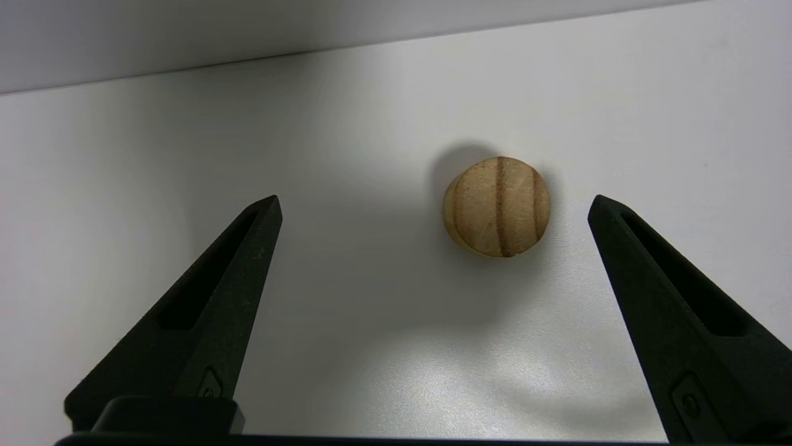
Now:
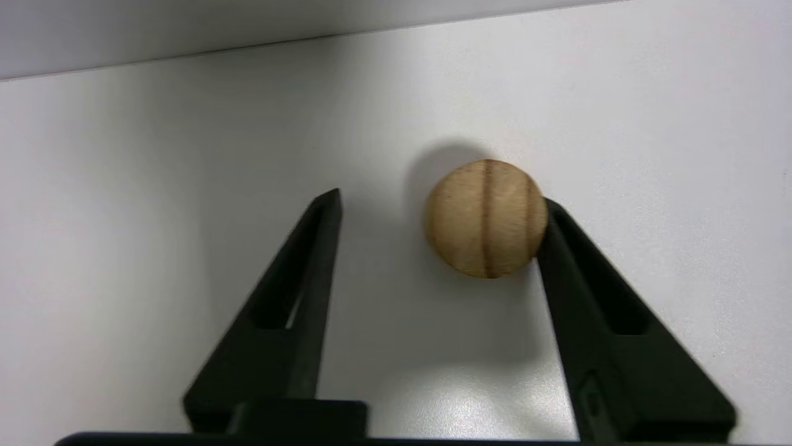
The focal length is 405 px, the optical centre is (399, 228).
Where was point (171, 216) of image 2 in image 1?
[163, 215]
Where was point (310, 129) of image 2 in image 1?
[290, 135]
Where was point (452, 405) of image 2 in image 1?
[422, 377]
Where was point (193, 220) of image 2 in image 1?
[184, 218]
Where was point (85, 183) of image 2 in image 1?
[82, 186]
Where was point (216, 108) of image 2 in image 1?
[203, 117]
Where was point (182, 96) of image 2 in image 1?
[172, 107]
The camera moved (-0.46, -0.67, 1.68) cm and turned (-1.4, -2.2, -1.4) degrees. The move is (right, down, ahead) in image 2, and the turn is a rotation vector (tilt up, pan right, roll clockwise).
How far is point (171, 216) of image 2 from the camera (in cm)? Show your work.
In image 1: (163, 215)
Lens distortion: small
Without the rotation = (163, 215) rotated by (1.4, 2.2, 1.4) degrees = (184, 200)
Parallax in y = 200 - 216 = -16 px
Pixels from centre = 200 - 228 = -28 px
Depth = (focal length × move down - pixels from centre × move ahead) / parallax = (405 × (-0.67) - (-28) × 1.68) / (-16) = (-271.35 - (-47.04)) / (-16) = -224.31 / (-16) = 14.0 cm
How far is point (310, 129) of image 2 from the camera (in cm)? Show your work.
In image 1: (290, 135)
Lens distortion: small
Without the rotation = (290, 135) rotated by (1.4, 2.2, 1.4) degrees = (308, 123)
Parallax in y = 123 - 129 = -6 px, too small to triangulate
Depth ≈ 13.8 cm
